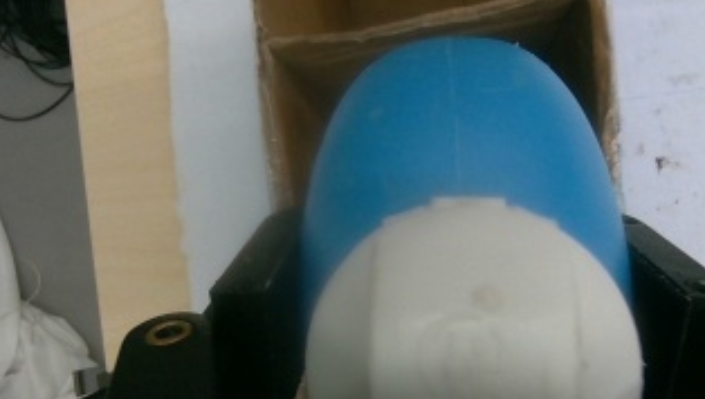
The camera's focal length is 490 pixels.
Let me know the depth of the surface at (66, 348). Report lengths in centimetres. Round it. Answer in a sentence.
The distance from the camera to the surface at (66, 348) comes out to 112cm.
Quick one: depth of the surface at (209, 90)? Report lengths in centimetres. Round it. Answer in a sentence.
The photo places the surface at (209, 90) at a depth of 34cm.
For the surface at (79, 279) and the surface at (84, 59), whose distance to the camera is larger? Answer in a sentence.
In this photo, of the surface at (79, 279) and the surface at (84, 59), the more distant one is the surface at (79, 279).
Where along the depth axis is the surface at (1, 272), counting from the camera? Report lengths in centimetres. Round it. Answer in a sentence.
The range from the camera to the surface at (1, 272) is 116cm.
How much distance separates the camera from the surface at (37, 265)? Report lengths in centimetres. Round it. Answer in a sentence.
The surface at (37, 265) sits 117cm from the camera.
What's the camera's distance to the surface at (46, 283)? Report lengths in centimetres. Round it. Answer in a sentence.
From where the picture was taken, the surface at (46, 283) is about 117cm away.
